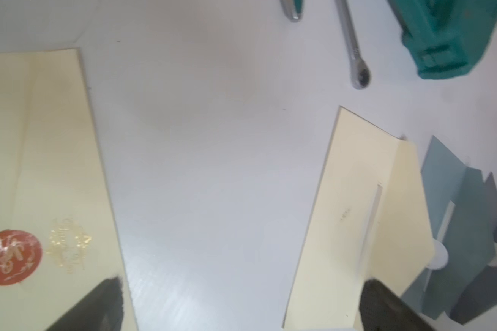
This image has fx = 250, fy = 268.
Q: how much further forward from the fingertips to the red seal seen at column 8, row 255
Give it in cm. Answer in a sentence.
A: To be level with the red seal seen at column 8, row 255, the gripper must still advance 4.8 centimeters.
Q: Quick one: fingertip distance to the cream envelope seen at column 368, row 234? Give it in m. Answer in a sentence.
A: The Euclidean distance from the gripper fingertips to the cream envelope seen at column 368, row 234 is 0.258 meters.
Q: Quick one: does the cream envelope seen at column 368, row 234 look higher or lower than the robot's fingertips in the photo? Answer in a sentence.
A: In the photo, the cream envelope seen at column 368, row 234 appears higher than the robot's fingertips.
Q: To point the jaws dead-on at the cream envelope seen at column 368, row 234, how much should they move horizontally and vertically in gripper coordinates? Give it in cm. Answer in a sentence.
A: The alignment correction needed for the cream envelope seen at column 368, row 234 in the gripper frame is 15.0 centimeters to the right and 13.2 centimeters down.
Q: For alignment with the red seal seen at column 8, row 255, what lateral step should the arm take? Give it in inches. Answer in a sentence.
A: The sideways correction needed to align the end effector with the red seal seen at column 8, row 255 is 5.6 inches to the left.
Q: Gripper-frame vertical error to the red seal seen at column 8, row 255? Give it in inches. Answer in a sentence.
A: For the arm to point straight at the red seal seen at column 8, row 255, its up/down shift in the gripper's frame is 1.4 inches down.
